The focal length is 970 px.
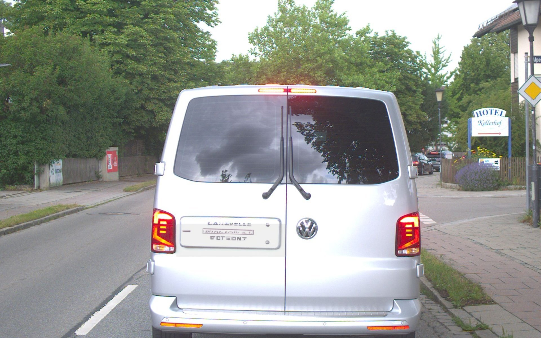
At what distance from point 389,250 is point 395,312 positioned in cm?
39

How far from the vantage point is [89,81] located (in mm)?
34007

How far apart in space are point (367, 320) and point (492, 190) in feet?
89.9

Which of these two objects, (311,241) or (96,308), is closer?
(311,241)

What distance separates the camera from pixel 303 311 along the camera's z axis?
6.02 meters

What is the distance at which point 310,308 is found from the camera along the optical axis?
6.03 m

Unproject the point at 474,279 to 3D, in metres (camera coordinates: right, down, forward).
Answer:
(2.32, 1.27, 10.85)

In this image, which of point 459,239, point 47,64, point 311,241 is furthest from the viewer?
point 47,64

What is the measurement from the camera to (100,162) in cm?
4220

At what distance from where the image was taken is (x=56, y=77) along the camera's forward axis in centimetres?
3290

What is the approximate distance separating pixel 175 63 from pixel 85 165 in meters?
9.47

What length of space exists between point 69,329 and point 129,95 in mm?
36215

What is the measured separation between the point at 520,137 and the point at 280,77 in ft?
152

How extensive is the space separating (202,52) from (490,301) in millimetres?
46603

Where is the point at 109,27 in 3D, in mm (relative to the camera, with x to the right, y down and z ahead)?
(-7483, -6475, 45470)

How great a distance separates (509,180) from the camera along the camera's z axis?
106 ft

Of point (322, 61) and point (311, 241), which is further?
point (322, 61)

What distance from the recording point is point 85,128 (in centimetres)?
3883

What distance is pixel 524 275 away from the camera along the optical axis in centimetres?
1110

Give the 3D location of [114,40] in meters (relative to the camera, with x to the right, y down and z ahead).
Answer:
(-7.11, -5.71, 44.45)

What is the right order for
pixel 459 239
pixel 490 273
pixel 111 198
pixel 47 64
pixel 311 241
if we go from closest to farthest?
pixel 311 241, pixel 490 273, pixel 459 239, pixel 111 198, pixel 47 64

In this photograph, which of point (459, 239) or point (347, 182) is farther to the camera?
point (459, 239)

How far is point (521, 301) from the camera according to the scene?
31.6 feet
